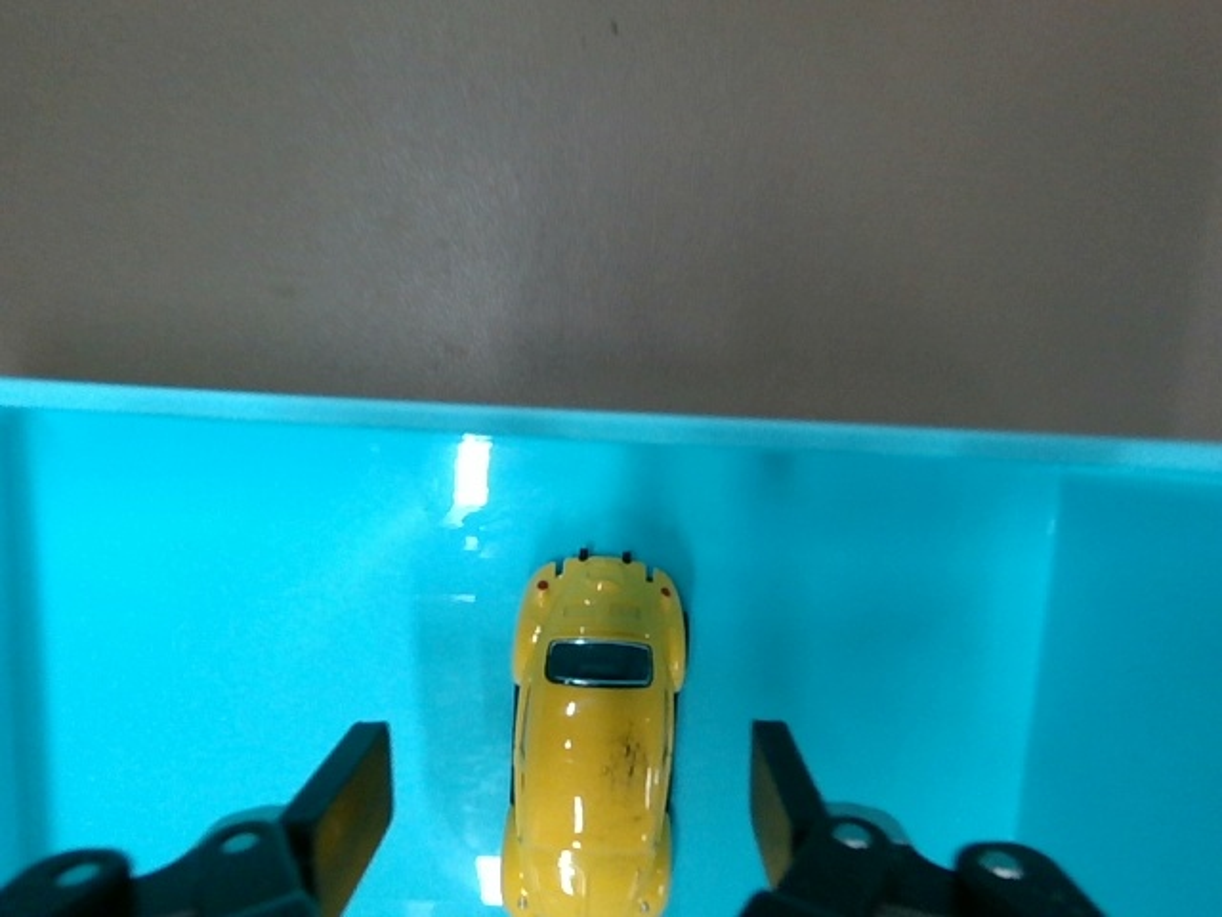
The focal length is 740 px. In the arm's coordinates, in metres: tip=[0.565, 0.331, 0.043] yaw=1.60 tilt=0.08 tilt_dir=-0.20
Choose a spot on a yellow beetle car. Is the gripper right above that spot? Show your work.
Yellow beetle car: at (594, 755)
Where the gripper would land: (570, 746)
Offset right in the picture ≈ 0.005 m
Offset up in the picture ≈ 0.000 m
Picture right, in the arm's axes = (cos(yaw), sin(yaw)) = (cos(1.60), sin(1.60)) = (-0.029, 1.000)
Picture up, in the arm's axes = (-sin(yaw), cos(yaw)) = (-1.000, -0.029)
Move = offset right × picture right + offset up × picture up = 0.005 × (-0.029, 1.000) + 0.000 × (-1.000, -0.029) = (0.000, 0.005) m
Goal = tip + move = (0.565, 0.331) + (0.000, 0.005) = (0.565, 0.336) m
Distance to move = √(0.000² + 0.005²) = 0.005 m
Lined up (within 0.02 m)? 0.005 < 0.02, so yes
